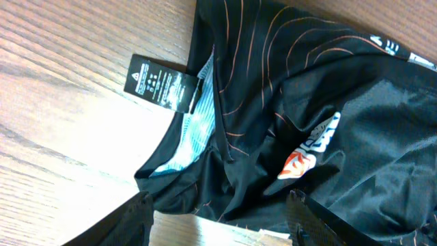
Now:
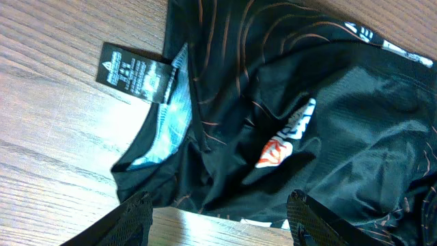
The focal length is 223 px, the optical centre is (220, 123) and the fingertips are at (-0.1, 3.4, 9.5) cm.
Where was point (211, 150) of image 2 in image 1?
[233, 160]
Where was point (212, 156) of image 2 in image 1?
[234, 166]
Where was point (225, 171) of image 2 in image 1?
[247, 182]
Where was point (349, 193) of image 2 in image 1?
[372, 206]
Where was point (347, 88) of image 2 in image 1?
[372, 101]
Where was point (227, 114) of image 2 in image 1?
[251, 125]
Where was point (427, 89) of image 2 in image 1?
out of view
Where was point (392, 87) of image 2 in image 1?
[419, 100]
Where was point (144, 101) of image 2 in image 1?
[169, 110]
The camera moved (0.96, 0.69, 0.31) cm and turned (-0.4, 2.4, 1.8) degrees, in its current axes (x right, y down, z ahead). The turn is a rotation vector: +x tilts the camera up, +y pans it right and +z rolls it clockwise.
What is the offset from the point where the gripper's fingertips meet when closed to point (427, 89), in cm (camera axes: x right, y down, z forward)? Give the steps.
In image 1: out of view, so can't triangulate
Depth ~ 18.9 cm
Right of the camera ~ 17.9 cm
Down from the camera ~ -2.9 cm
From the fingertips = (right, down, depth) - fingertips = (17.9, -2.9, 18.9) - (-0.1, 3.4, 9.5) = (18.0, -6.3, 9.4) cm
Would closing now pinch that exact spot? no
